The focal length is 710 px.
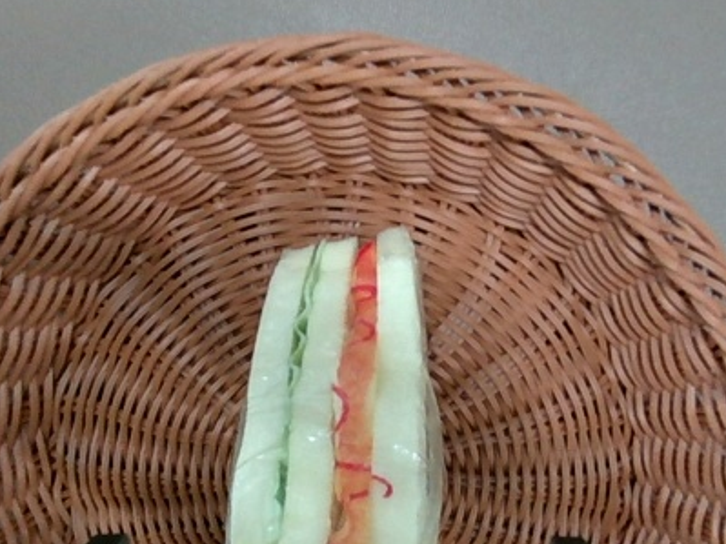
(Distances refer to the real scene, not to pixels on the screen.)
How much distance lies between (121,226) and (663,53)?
7.98 inches

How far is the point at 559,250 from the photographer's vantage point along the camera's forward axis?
0.799ft

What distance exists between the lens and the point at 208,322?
10.20 inches

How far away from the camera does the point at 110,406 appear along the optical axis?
0.876ft

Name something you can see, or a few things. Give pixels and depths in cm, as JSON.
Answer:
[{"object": "sandwich", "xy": [339, 475], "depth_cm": 17.9}, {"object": "reddish-brown wicker basket", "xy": [50, 332], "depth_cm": 26.0}]

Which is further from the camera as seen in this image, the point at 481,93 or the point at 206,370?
the point at 206,370

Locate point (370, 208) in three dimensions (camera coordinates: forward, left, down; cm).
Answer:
(25.4, -0.3, -2.2)

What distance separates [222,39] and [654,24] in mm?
156

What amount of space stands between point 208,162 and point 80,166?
0.130 feet

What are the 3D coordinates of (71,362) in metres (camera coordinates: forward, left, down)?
(0.268, 0.109, 0.034)

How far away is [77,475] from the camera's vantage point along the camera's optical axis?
0.272 metres

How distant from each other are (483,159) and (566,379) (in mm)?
87

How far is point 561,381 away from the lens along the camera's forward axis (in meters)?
0.252

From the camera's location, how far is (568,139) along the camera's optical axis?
0.206m

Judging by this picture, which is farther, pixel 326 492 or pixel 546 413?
pixel 546 413

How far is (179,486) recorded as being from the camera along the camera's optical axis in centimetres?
26.5

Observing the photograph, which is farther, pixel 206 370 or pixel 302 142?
pixel 206 370

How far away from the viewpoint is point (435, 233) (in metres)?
0.252
